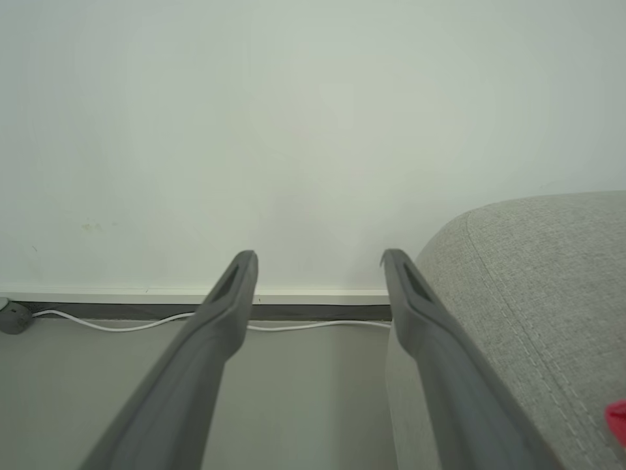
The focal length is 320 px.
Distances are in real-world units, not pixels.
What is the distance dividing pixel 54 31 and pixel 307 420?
1.742 ft

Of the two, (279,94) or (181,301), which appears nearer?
(279,94)

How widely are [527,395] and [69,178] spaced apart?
526 mm

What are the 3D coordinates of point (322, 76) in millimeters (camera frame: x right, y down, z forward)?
(10, -170, 345)

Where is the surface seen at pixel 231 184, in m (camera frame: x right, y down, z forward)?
(-0.106, -0.066, 0.423)

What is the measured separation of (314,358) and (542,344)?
0.370m

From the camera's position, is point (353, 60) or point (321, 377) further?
point (321, 377)

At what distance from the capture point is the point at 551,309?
6.57 inches

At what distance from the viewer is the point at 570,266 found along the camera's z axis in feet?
0.591

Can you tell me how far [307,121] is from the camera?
14.71 inches

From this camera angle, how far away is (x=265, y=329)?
1.726ft

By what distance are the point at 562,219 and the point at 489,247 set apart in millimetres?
51

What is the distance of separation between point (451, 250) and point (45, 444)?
0.539m

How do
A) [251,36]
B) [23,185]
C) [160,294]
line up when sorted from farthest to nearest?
1. [160,294]
2. [23,185]
3. [251,36]

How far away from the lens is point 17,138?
388 millimetres

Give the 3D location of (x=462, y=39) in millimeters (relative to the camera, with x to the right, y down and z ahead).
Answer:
(150, -196, 320)

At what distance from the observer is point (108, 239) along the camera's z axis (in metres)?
0.478

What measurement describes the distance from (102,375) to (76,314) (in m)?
0.149

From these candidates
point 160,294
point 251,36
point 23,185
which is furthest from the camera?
point 160,294

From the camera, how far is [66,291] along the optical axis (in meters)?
0.534

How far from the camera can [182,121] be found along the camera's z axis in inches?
14.80

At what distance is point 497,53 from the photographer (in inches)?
12.81

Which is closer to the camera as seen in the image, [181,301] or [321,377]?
[321,377]
